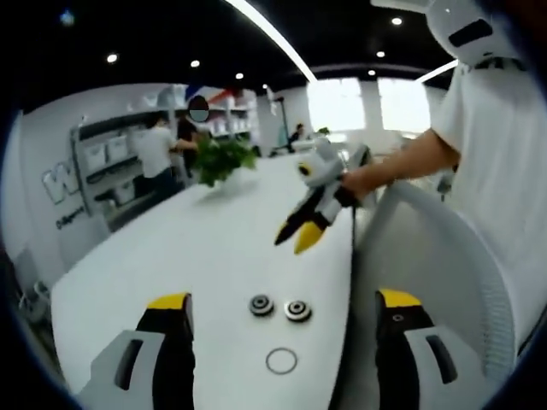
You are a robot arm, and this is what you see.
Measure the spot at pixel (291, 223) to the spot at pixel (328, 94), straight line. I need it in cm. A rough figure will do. roughly 528 cm
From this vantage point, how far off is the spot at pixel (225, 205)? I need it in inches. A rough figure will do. I'd say 32 in.
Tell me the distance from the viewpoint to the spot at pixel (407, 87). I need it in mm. About 3207 mm from the camera.
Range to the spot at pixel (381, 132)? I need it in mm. Looks like 4109 mm.
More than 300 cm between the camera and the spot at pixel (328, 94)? yes
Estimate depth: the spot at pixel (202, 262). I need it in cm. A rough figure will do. It's about 44 cm away.
